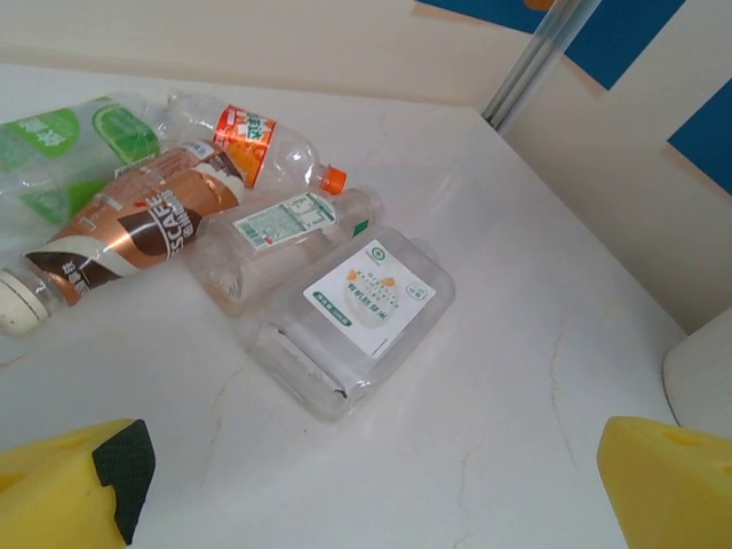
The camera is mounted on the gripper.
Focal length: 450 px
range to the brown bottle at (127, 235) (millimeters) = 258
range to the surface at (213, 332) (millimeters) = 291
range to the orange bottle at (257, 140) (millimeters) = 353
